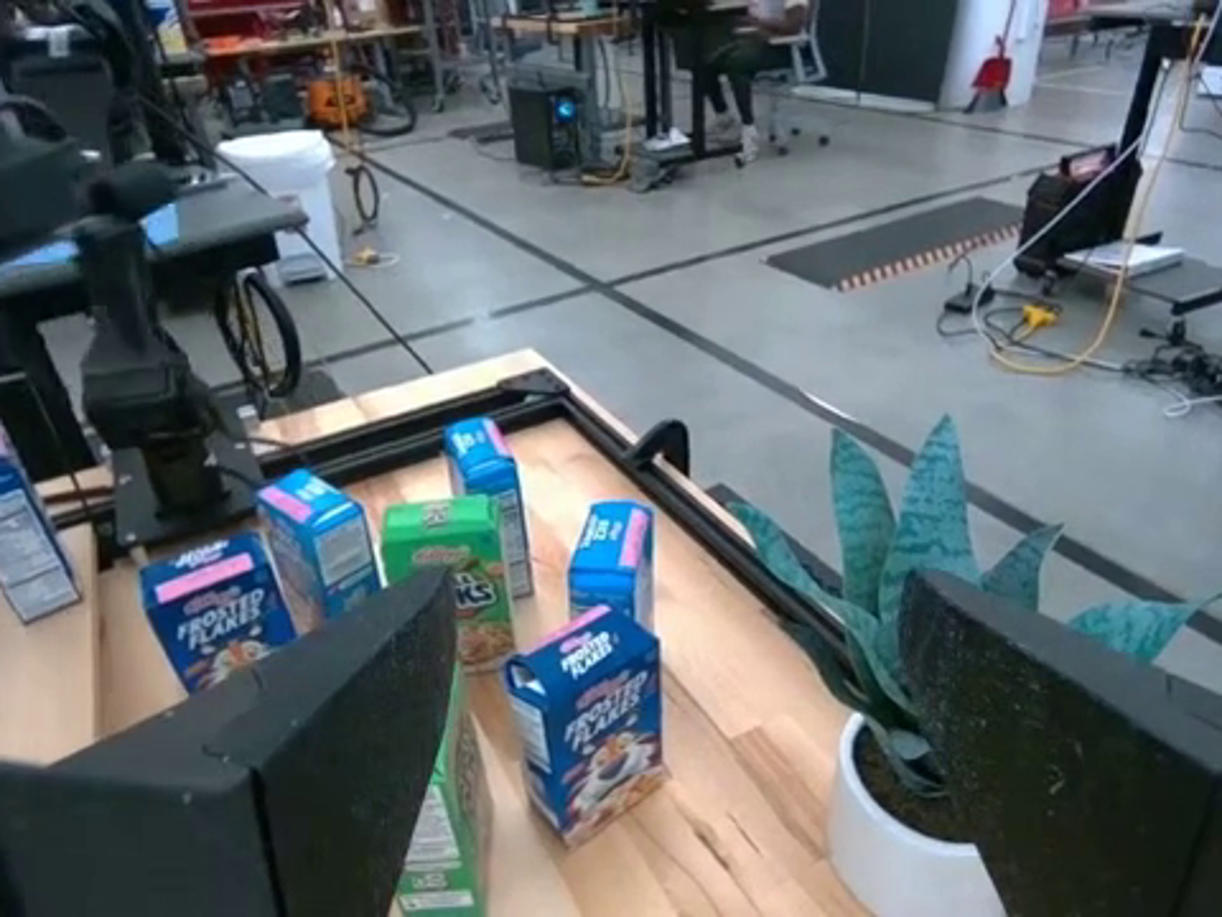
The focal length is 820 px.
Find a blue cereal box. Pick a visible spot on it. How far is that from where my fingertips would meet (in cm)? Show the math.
Where the fingertips would meet: at (684, 602), depth: about 10.9 cm
Blue cereal box: at (581, 683), depth: about 41.0 cm
Forward = object depth - fingertip depth = 41.0 - 10.9 = 30.1 cm
Right of the fingertips: about -2.2 cm
Down from the fingertips: about 9.2 cm
Straight-line distance = sqrt(forward^2 + right^2 + down^2) = sqrt(30.1^2 + (-2.2)^2 + 9.2^2) = 31.6 cm
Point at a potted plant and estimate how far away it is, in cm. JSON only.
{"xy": [905, 854], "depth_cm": 38.9}
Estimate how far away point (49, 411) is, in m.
0.954
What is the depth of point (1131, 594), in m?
1.834
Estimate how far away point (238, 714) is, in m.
0.065
